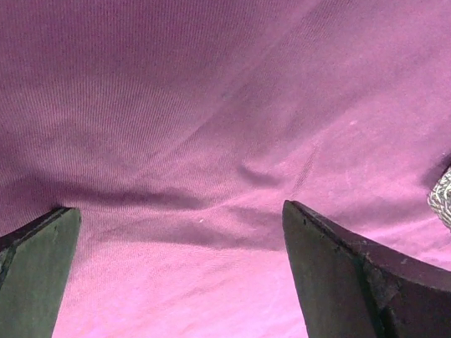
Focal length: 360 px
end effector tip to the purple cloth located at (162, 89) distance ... 52mm.
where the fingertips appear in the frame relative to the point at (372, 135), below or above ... Below.
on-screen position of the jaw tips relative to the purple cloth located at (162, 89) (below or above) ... Below.
